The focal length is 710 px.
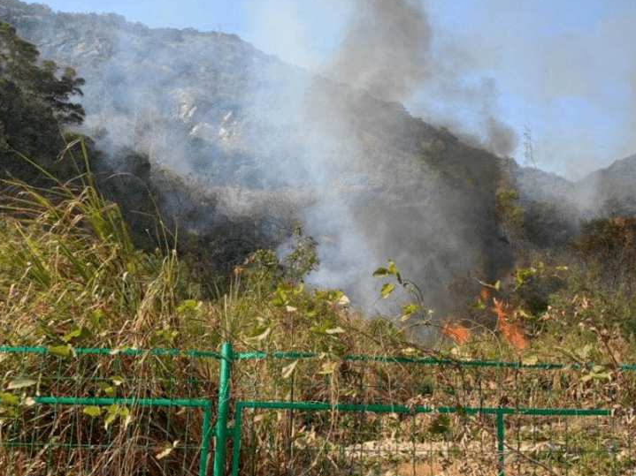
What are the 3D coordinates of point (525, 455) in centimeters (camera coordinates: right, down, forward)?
(84, 88, 286)

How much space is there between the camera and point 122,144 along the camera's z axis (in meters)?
26.3

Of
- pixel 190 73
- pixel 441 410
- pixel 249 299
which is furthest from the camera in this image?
pixel 190 73

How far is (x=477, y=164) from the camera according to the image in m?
30.2

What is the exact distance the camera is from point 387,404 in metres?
2.88

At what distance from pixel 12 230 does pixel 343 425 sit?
6.60ft

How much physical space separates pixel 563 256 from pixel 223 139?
591 inches

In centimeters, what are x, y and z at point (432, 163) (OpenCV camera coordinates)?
(470, -305, 2934)

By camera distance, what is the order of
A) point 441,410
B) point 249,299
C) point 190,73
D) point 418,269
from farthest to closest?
point 190,73, point 418,269, point 249,299, point 441,410

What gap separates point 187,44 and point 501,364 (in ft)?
134

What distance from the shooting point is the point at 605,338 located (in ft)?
9.05

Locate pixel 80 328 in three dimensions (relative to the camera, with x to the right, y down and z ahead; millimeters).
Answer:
(-978, 373, 2940)

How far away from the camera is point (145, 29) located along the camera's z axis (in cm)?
4328

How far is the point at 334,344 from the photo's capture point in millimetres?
2804

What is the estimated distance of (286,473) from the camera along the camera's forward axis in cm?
294

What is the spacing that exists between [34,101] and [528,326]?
1802 cm

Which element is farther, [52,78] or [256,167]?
[256,167]

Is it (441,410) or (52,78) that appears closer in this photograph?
(441,410)

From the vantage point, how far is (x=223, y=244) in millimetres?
21611

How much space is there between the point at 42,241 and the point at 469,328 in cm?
216

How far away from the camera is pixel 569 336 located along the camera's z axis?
6255 mm

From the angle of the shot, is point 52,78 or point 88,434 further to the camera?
point 52,78

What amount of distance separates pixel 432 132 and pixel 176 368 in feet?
97.0
